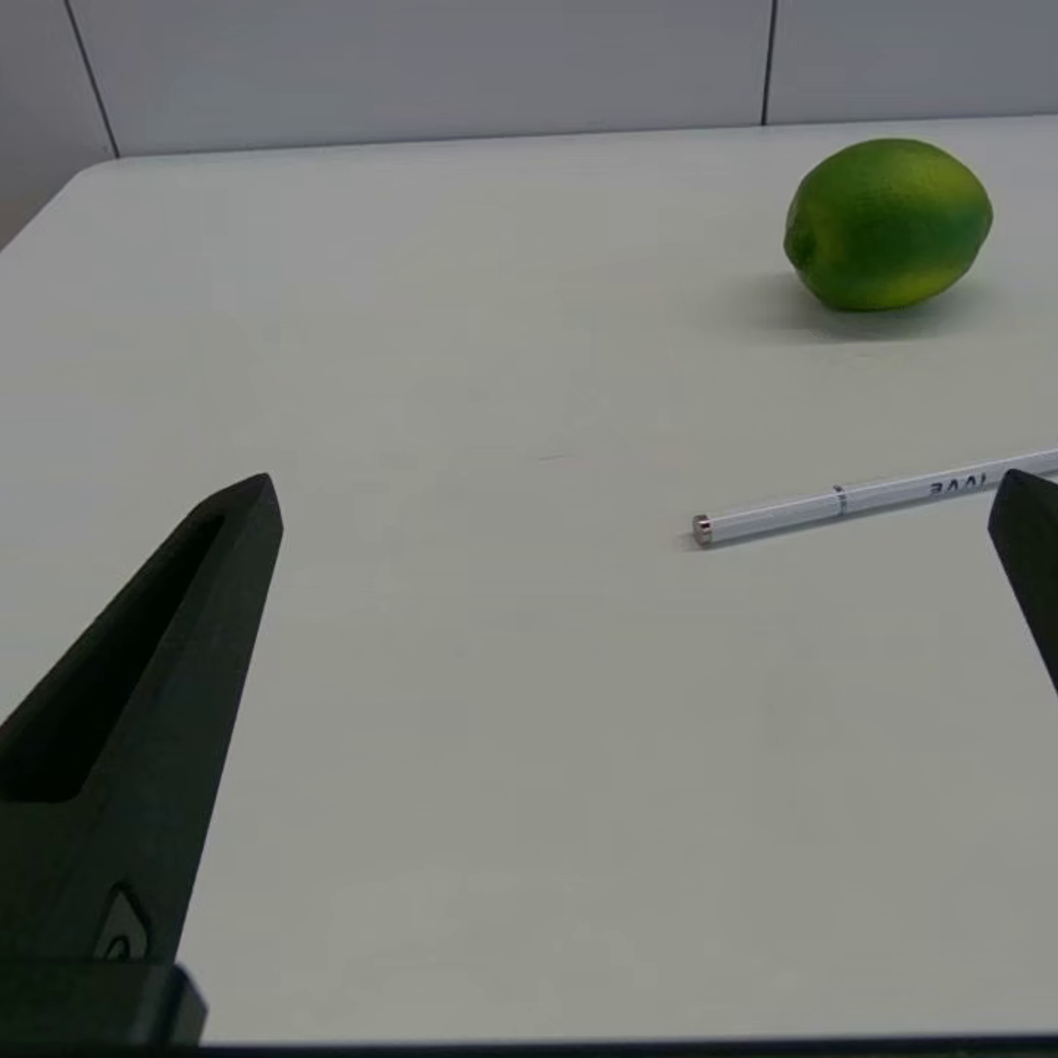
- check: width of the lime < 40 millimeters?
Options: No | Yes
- No
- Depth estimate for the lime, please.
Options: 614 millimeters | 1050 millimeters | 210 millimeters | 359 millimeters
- 359 millimeters
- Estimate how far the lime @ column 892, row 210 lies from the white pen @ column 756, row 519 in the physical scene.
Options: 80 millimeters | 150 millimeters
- 150 millimeters
